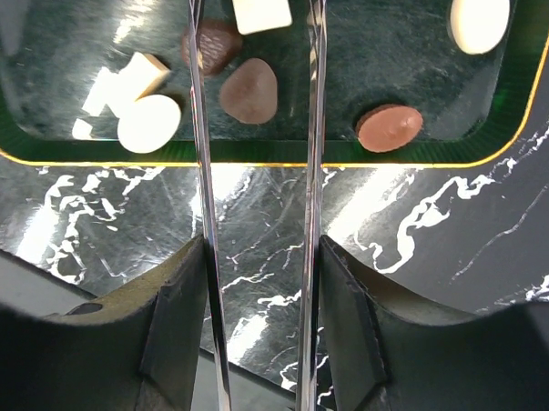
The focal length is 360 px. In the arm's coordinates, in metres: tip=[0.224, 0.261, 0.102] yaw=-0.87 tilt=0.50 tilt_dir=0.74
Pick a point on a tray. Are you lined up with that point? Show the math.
Tray: pixel (48, 34)
Going straight down, the gripper lands at: (265, 173)
Error right in the picture ≈ -0.124 m
Error up in the picture ≈ 0.086 m
Picture right, in the arm's axes = (cos(yaw), sin(yaw)) = (cos(-0.87), sin(-0.87)) = (0.645, -0.764)
Picture up, in the arm's axes = (-sin(yaw), cos(yaw)) = (0.764, 0.645)
Move = error right × picture right + error up × picture up = -0.124 × (0.645, -0.764) + 0.086 × (0.764, 0.645) = (-0.014, 0.150) m
Goal = tip + move = (0.224, 0.261) + (-0.014, 0.150) = (0.210, 0.411) m
Distance to move = √((-0.014)² + 0.150²) = 0.151 m
Lined up (within 0.02 m)? 0.151 ≥ 0.02, so no
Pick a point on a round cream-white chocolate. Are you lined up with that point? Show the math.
Round cream-white chocolate: pixel (479, 11)
Going straight down, the gripper lands at: (265, 173)
Error right in the picture ≈ 0.113 m
Error up in the picture ≈ 0.095 m
Picture right, in the arm's axes = (cos(yaw), sin(yaw)) = (cos(-0.87), sin(-0.87)) = (0.645, -0.764)
Picture up, in the arm's axes = (-sin(yaw), cos(yaw)) = (0.764, 0.645)
Move = error right × picture right + error up × picture up = 0.113 × (0.645, -0.764) + 0.095 × (0.764, 0.645) = (0.145, -0.025) m
Goal = tip + move = (0.224, 0.261) + (0.145, -0.025) = (0.369, 0.236) m
Distance to move = √(0.145² + (-0.025)²) = 0.147 m
Lined up (within 0.02 m)? 0.147 ≥ 0.02, so no
